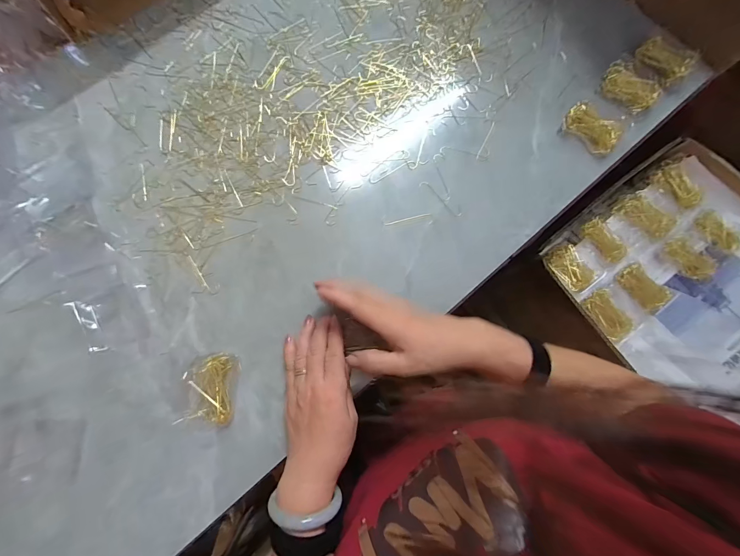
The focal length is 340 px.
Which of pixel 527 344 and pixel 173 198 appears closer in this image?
pixel 527 344

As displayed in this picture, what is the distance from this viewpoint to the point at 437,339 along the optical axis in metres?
0.33

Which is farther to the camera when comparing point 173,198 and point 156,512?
point 173,198

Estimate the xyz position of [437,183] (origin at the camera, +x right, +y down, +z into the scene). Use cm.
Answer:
(8.6, -12.0, 42.8)

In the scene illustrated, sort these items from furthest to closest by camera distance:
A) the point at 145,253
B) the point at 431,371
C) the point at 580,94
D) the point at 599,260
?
the point at 599,260 → the point at 580,94 → the point at 145,253 → the point at 431,371

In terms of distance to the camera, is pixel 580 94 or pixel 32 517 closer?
pixel 32 517

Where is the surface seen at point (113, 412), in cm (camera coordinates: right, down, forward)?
(-27.7, 14.5, 36.3)

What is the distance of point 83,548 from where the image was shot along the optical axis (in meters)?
0.34

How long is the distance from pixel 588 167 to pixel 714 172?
0.28 metres

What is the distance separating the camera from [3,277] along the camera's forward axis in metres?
0.39

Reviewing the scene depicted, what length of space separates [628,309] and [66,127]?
81.4 centimetres

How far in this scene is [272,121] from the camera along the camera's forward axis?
0.44m

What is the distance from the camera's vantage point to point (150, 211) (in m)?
0.41

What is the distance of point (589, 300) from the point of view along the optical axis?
496 mm

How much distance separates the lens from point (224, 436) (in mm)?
360

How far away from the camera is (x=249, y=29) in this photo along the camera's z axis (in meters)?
0.47

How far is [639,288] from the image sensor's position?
19.52 inches

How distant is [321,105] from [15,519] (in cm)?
57.2

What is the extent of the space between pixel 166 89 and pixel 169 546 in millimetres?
535

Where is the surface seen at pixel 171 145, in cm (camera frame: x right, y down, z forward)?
(-25.4, -16.9, 42.9)

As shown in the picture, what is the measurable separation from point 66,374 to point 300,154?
1.194ft

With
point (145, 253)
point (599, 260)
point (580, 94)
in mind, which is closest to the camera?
point (145, 253)

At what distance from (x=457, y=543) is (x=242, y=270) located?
12.89 inches
